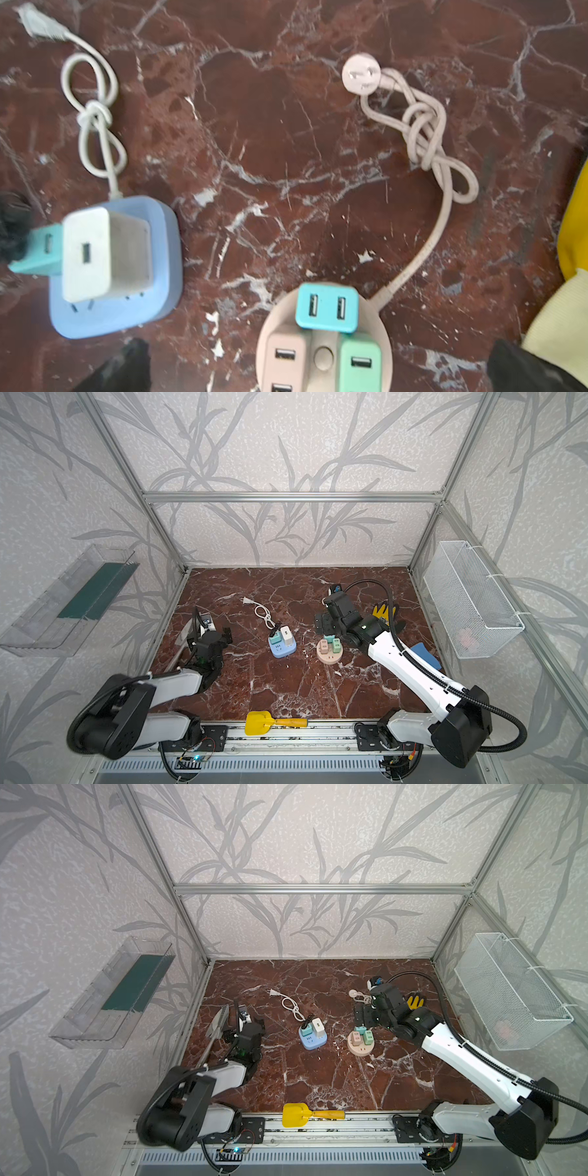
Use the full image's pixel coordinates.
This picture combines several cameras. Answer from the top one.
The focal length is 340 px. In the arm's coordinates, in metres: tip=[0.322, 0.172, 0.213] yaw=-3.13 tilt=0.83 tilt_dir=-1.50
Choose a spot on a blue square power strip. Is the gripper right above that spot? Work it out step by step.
Blue square power strip: at (163, 255)
Going straight down, the gripper lands at: (333, 323)
Offset right in the picture: about -0.139 m
Offset up in the picture: about 0.045 m
Picture right, in the arm's axes = (cos(yaw), sin(yaw)) = (cos(-3.13), sin(-3.13)) = (-1.000, -0.012)
Picture up, in the arm's axes = (-sin(yaw), cos(yaw)) = (0.012, -1.000)
Move = offset right * picture right + offset up * picture up = -0.139 * (-1.000, -0.012) + 0.045 * (0.012, -1.000) = (0.140, -0.043) m
New position = tip + move = (0.322, 0.172) + (0.140, -0.043) = (0.462, 0.129) m
Distance to move = sqrt(0.140^2 + (-0.043)^2) = 0.146 m
Lined up (within 0.02 m)? 0.146 >= 0.02, so no
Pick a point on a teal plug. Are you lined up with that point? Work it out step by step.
Teal plug: at (326, 306)
Going straight down, the gripper lands at: (333, 323)
Offset right in the picture: about -0.004 m
Offset up in the picture: about 0.009 m
Picture right, in the arm's axes = (cos(yaw), sin(yaw)) = (cos(-3.13), sin(-3.13)) = (-1.000, -0.012)
Picture up, in the arm's axes = (-sin(yaw), cos(yaw)) = (0.012, -1.000)
Move = offset right * picture right + offset up * picture up = -0.004 * (-1.000, -0.012) + 0.009 * (0.012, -1.000) = (0.004, -0.009) m
New position = tip + move = (0.322, 0.172) + (0.004, -0.009) = (0.326, 0.163) m
Distance to move = sqrt(0.004^2 + (-0.009)^2) = 0.010 m
Lined up (within 0.02 m)? 0.010 < 0.02, so yes
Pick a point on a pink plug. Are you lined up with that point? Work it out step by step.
Pink plug: at (283, 372)
Going straight down, the gripper lands at: (333, 323)
Offset right in the picture: about -0.031 m
Offset up in the picture: about -0.027 m
Picture right, in the arm's axes = (cos(yaw), sin(yaw)) = (cos(-3.13), sin(-3.13)) = (-1.000, -0.012)
Picture up, in the arm's axes = (-sin(yaw), cos(yaw)) = (0.012, -1.000)
Move = offset right * picture right + offset up * picture up = -0.031 * (-1.000, -0.012) + (-0.027) * (0.012, -1.000) = (0.031, 0.027) m
New position = tip + move = (0.322, 0.172) + (0.031, 0.027) = (0.353, 0.199) m
Distance to move = sqrt(0.031^2 + 0.027^2) = 0.041 m
Lined up (within 0.02 m)? 0.041 >= 0.02, so no
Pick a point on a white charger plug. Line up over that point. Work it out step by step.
White charger plug: at (90, 255)
Going straight down, the gripper lands at: (333, 323)
Offset right in the picture: about -0.161 m
Offset up in the picture: about 0.038 m
Picture right, in the arm's axes = (cos(yaw), sin(yaw)) = (cos(-3.13), sin(-3.13)) = (-1.000, -0.012)
Picture up, in the arm's axes = (-sin(yaw), cos(yaw)) = (0.012, -1.000)
Move = offset right * picture right + offset up * picture up = -0.161 * (-1.000, -0.012) + 0.038 * (0.012, -1.000) = (0.161, -0.036) m
New position = tip + move = (0.322, 0.172) + (0.161, -0.036) = (0.483, 0.136) m
Distance to move = sqrt(0.161^2 + (-0.036)^2) = 0.165 m
Lined up before the move (within 0.02 m)? 0.165 >= 0.02, so no
